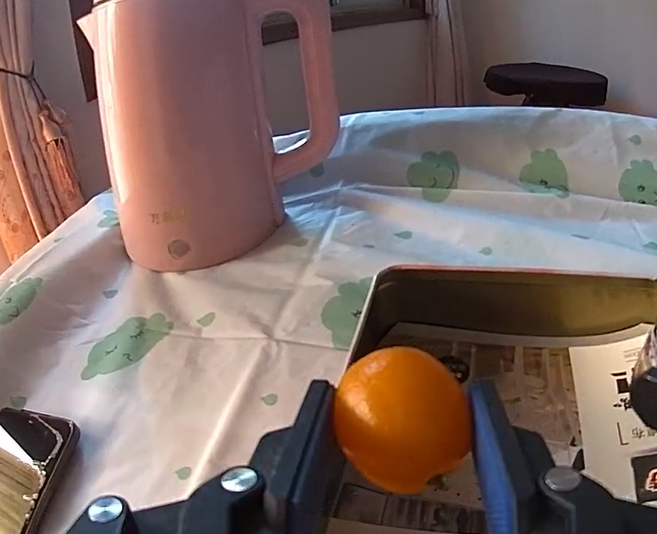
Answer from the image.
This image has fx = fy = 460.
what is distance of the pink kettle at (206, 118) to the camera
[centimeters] 29.9
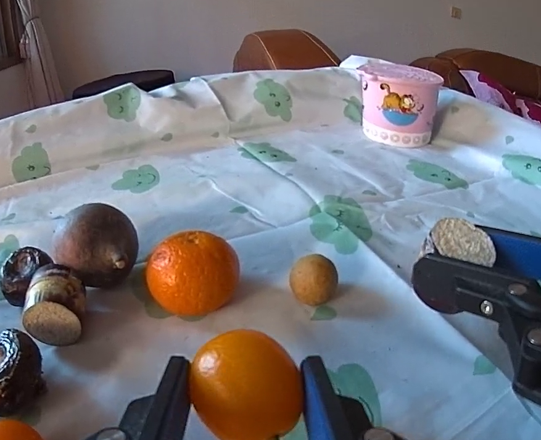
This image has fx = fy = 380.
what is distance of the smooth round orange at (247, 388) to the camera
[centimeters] 9.7
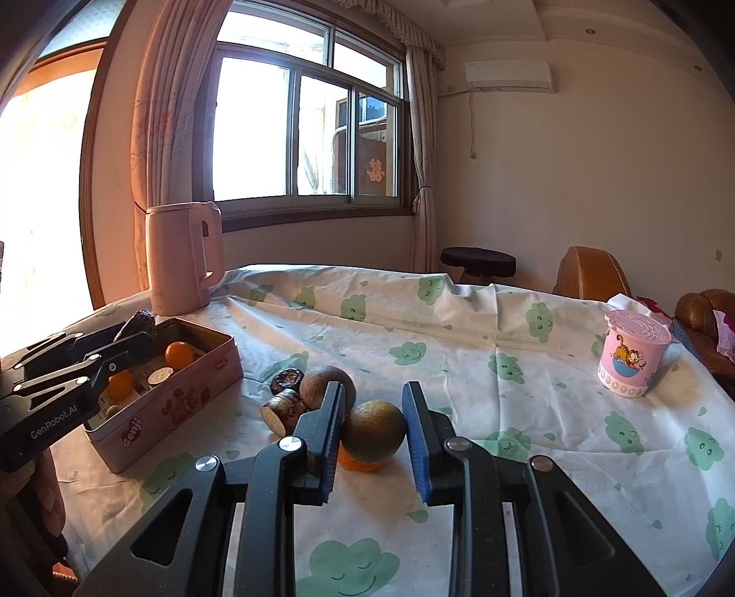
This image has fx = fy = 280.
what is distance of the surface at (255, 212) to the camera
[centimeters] 130.8
